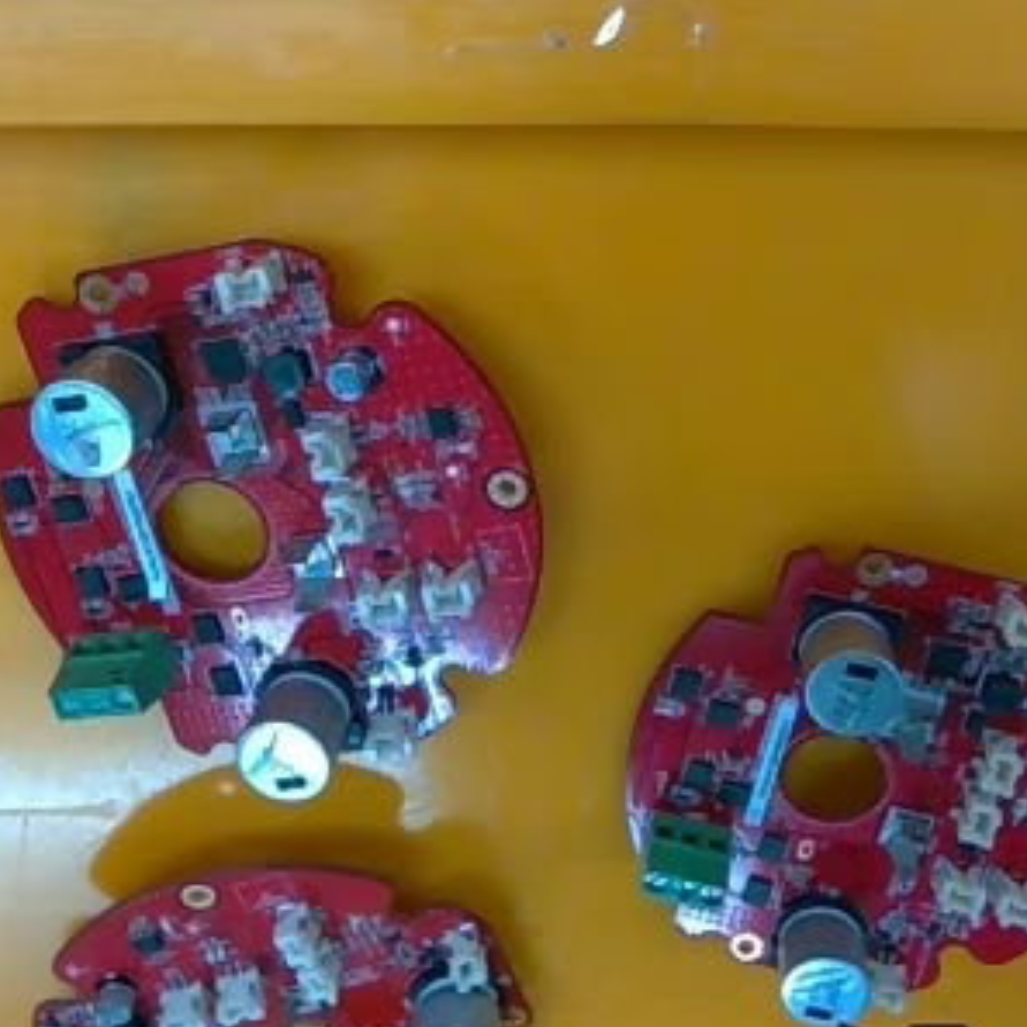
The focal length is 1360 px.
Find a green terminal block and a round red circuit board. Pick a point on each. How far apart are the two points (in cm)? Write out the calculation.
Green terminal block: pixel (95, 679), depth ≈ 22.3 cm
Round red circuit board: pixel (395, 523), depth ≈ 21.6 cm
Gap in the image plane ≈ 5.7 cm
Depth gap = 22.3 - 21.6 = 0.7 cm
Distance = sqrt(gap in the image plane^2 + depth gap^2) = sqrt(5.7^2 + 0.7^2) = 5.7 cm
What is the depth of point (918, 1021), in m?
0.282
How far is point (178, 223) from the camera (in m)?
0.210
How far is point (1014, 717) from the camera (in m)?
0.237
